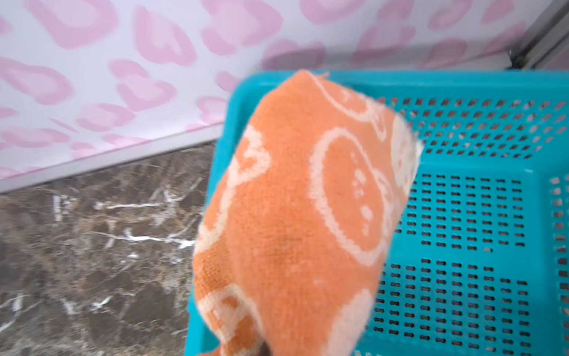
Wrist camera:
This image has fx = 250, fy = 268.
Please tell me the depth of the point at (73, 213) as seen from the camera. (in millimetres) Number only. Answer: 362
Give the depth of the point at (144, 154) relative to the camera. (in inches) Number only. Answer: 14.4
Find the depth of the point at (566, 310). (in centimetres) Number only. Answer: 21.6
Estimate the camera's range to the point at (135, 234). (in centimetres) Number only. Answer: 33.5
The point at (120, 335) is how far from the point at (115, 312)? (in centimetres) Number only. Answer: 2.8
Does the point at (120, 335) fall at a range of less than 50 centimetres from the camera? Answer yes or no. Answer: yes
